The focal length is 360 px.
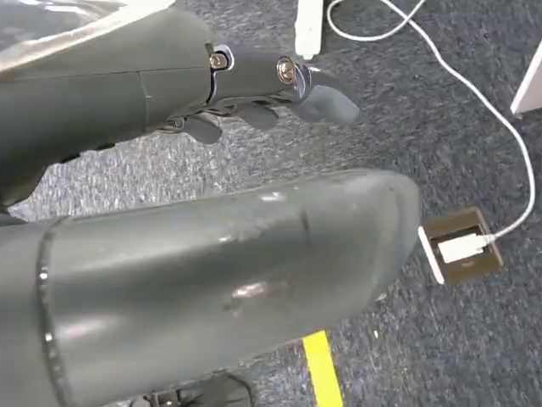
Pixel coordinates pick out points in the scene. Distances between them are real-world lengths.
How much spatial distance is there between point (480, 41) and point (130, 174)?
0.820m

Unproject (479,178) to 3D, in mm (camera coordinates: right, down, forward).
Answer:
(403, -48, 712)

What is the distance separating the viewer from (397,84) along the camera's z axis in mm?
787

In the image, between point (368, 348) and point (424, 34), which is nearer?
point (368, 348)

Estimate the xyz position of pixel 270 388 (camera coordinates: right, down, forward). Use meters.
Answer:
(-0.001, 0.342, 0.666)

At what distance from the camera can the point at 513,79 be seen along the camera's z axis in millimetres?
759

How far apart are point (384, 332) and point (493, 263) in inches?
9.20

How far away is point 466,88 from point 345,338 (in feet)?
1.854

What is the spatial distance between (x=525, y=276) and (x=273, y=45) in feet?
2.308

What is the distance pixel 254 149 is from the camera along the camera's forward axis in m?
0.792

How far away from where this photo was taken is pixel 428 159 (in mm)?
735

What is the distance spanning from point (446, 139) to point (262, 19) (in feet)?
1.676

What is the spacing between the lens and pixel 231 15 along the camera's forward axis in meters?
0.895

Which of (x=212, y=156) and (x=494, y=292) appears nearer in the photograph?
(x=494, y=292)

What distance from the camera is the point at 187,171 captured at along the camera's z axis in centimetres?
80.0

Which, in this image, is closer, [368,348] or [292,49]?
[368,348]

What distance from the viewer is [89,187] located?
82.0 centimetres

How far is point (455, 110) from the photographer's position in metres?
0.755

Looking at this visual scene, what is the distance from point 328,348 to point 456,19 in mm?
753

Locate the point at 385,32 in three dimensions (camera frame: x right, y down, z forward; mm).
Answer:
(258, -384, 824)

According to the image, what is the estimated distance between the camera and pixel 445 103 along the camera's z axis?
762 millimetres
